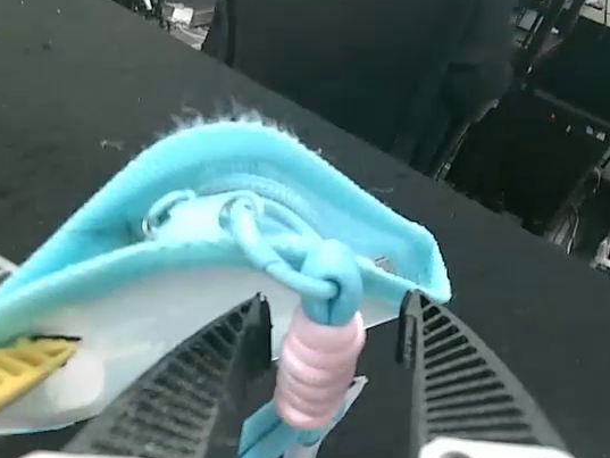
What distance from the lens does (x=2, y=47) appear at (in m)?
0.472

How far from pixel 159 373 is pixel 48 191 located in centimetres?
30.2

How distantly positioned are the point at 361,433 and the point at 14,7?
52.7 cm

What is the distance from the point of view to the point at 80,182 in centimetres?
37.2

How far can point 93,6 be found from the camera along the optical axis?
557mm

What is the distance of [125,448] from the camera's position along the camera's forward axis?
86 millimetres

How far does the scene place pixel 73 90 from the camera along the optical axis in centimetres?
44.6

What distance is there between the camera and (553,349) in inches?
14.00

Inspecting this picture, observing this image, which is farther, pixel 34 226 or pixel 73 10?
pixel 73 10

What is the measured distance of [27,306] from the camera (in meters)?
0.135

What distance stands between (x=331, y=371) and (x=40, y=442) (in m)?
0.199

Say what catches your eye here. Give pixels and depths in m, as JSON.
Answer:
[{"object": "bead", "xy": [318, 368], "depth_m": 0.123}]

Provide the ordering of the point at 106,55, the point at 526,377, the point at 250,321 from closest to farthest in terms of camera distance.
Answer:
the point at 250,321 → the point at 526,377 → the point at 106,55

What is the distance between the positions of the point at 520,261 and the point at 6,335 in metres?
0.370

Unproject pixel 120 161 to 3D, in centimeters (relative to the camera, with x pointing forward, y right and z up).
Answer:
(39.4, -14.0, 5.1)

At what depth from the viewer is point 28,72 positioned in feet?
1.482

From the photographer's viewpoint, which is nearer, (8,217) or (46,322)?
(46,322)

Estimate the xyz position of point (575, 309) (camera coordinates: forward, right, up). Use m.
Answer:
(0.386, 0.203, -0.061)
